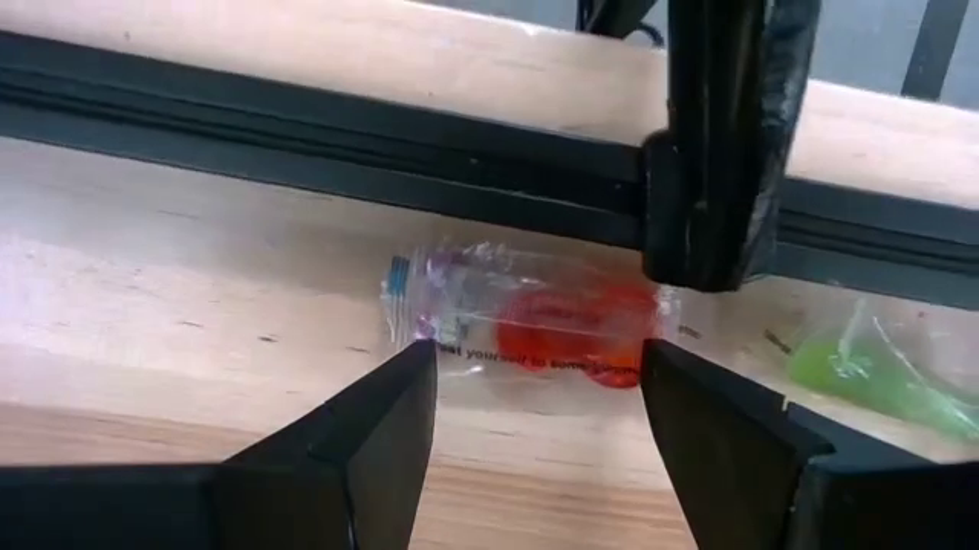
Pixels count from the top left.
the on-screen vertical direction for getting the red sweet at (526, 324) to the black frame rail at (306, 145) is up
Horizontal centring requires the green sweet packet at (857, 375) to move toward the left.
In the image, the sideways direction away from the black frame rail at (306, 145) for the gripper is right.
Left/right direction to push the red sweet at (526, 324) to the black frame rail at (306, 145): left.
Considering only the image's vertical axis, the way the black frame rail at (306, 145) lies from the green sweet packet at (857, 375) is up.
